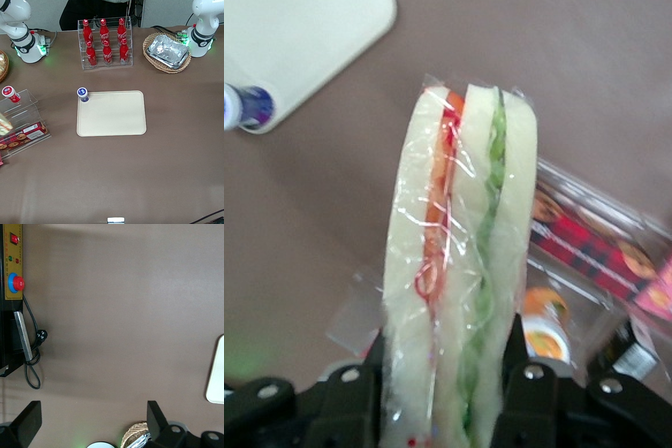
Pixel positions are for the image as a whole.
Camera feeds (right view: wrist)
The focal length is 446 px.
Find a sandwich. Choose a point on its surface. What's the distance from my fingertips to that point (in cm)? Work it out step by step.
Where the fingertips would meet: pixel (457, 334), depth: about 15.5 cm
Sandwich: pixel (457, 250), depth: about 13.8 cm
Forward = object depth - fingertip depth = 13.8 - 15.5 = -1.7 cm
Right of the fingertips: about 0.1 cm
Down from the fingertips: about -3.2 cm
Distance = sqrt(forward^2 + right^2 + down^2) = sqrt((-1.7)^2 + 0.1^2 + (-3.2)^2) = 3.6 cm
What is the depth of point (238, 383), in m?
0.654
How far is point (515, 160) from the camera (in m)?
0.161
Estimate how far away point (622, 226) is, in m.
0.510
